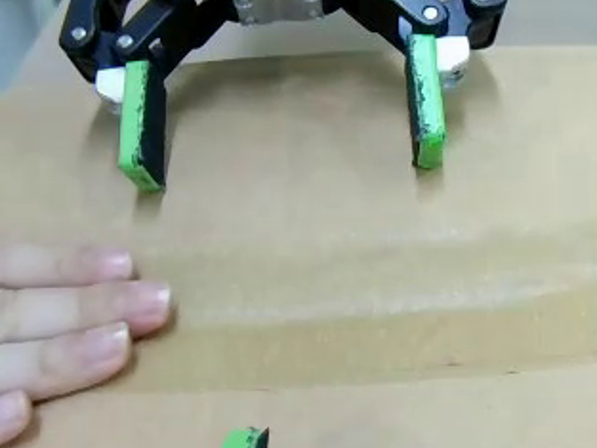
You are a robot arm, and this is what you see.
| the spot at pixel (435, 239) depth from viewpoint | 198 mm. |
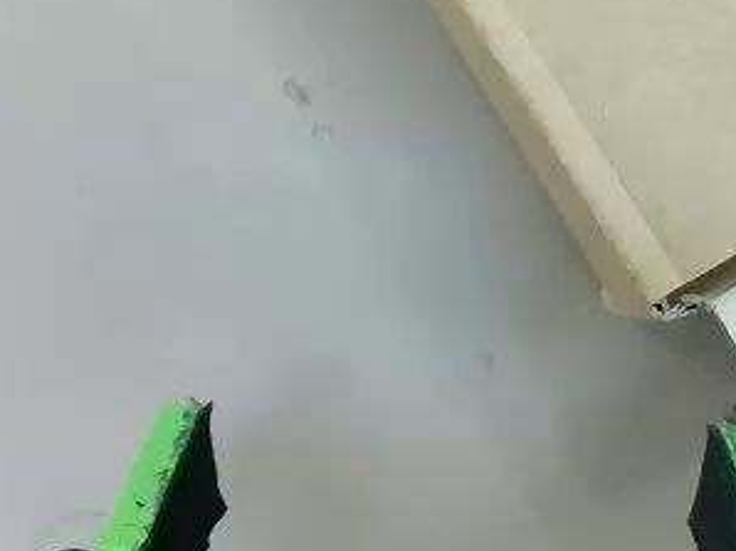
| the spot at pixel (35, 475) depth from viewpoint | 262 mm. |
